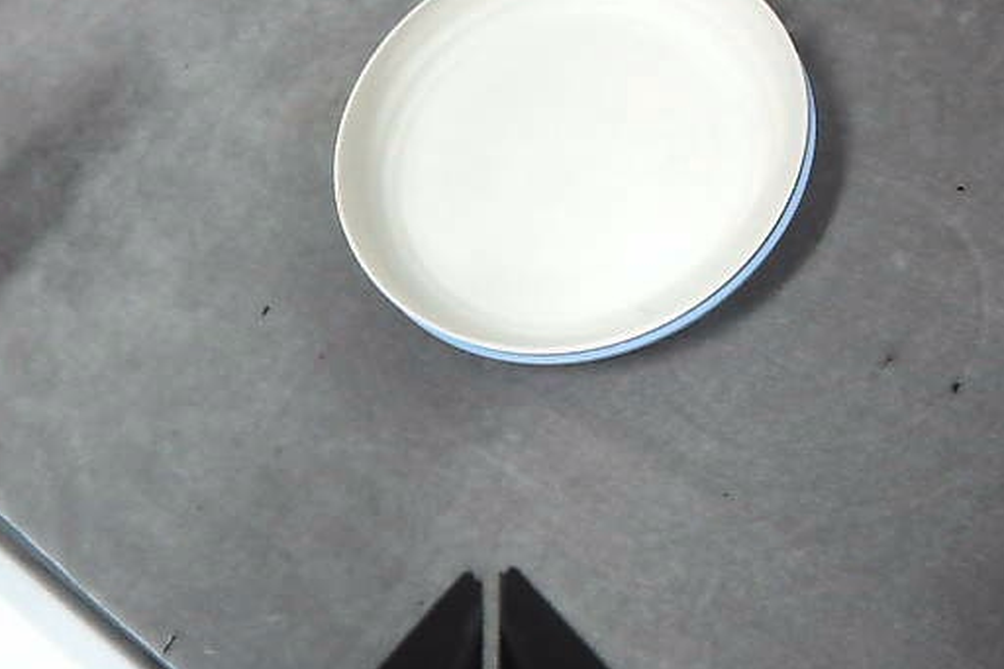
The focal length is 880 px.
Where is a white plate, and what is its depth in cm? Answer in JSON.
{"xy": [573, 142], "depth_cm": 40.4}
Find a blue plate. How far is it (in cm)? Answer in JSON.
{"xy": [793, 201], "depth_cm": 33.9}
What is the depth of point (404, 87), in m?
0.426
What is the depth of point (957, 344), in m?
0.327
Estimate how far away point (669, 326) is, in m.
0.345
